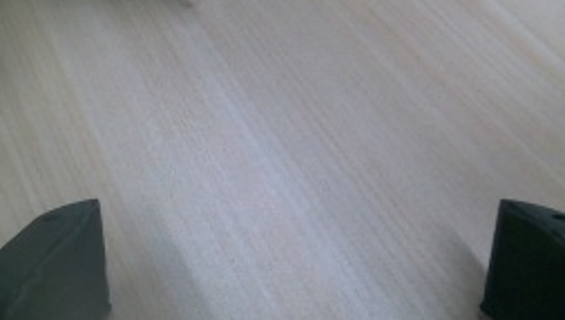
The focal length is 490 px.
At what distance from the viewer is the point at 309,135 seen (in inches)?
4.88

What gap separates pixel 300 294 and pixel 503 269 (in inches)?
1.55

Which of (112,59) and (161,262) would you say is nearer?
(161,262)

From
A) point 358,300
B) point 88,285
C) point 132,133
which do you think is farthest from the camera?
point 132,133

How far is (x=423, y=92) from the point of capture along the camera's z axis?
0.437ft

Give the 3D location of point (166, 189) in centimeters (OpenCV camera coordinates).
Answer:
(-2.8, 0.7, 11.4)

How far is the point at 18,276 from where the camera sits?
59 mm

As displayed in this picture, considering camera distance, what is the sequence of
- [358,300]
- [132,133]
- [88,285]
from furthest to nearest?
[132,133] > [358,300] > [88,285]

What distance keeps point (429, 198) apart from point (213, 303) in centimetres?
5.6

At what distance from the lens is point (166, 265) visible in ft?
0.341

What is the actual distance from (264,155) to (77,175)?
0.151ft

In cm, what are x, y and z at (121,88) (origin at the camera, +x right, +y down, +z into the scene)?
(-4.3, -1.9, 13.1)

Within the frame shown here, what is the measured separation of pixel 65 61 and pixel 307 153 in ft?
0.240

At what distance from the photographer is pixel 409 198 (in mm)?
115

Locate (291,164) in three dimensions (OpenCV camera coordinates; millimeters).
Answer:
(2, 1, 119)

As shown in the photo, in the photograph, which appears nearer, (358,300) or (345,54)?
(358,300)

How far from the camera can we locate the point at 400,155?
0.400ft

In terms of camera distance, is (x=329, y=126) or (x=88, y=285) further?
(x=329, y=126)

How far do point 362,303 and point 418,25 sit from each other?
8.6 centimetres

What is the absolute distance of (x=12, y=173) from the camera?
11.5 cm

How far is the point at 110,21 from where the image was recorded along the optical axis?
14.4 centimetres

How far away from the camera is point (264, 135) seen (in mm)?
124

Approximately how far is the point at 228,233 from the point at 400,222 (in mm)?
39
